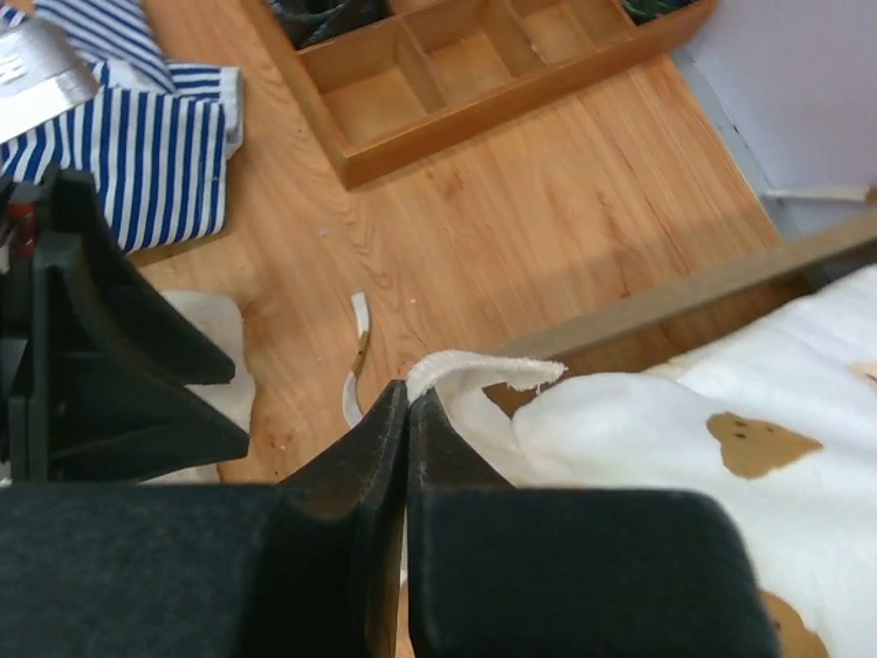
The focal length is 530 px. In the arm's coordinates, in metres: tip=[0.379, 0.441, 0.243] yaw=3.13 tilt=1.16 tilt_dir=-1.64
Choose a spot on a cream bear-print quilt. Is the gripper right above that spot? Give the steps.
Cream bear-print quilt: pixel (759, 421)
Going straight down, the gripper lands at: (379, 446)
Gap right in the picture ≈ 0.150 m
Gap up in the picture ≈ 0.001 m
Picture right, in the arm's axes = (cos(yaw), sin(yaw)) = (cos(3.13), sin(3.13)) = (-1.000, 0.012)
Picture up, in the arm's axes = (-sin(yaw), cos(yaw)) = (-0.012, -1.000)
Move = gap right × picture right + gap up × picture up = 0.150 × (-1.000, 0.012) + 0.001 × (-0.012, -1.000) = (-0.150, 0.001) m
Target = tip + move = (0.379, 0.441) + (-0.150, 0.001) = (0.229, 0.442) m
Distance to move = √((-0.150)² + 0.001²) = 0.150 m
Lined up (within 0.02 m)? 0.150 ≥ 0.02, so no
